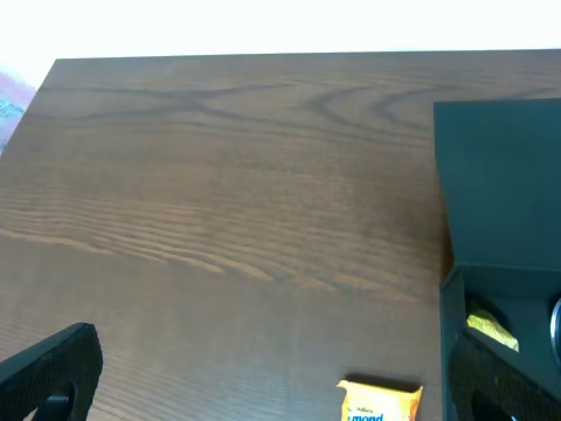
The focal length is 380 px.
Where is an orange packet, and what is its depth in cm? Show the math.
Position in the image: (375, 400)
Opposite edges: (344, 400), (418, 400)
Size in pixels = 418 - 344 = 74 px
True size ≈ 6.6 cm
Distance = focal length * true size / size in pixels = 380 * 6.6 / 74 = 33.9 cm
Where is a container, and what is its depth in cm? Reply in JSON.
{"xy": [538, 176], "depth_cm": 40.2}
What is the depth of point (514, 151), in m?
0.431
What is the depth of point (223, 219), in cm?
48.5
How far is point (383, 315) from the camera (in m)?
0.392
